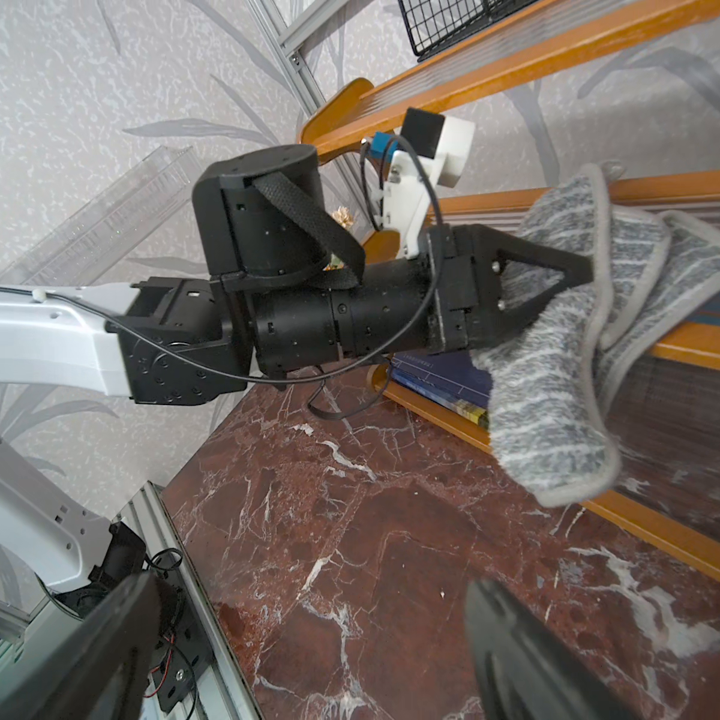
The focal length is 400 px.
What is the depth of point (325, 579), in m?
0.42
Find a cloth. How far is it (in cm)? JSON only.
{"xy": [666, 261], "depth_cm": 22.8}
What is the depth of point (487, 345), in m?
0.24
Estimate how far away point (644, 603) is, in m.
0.27
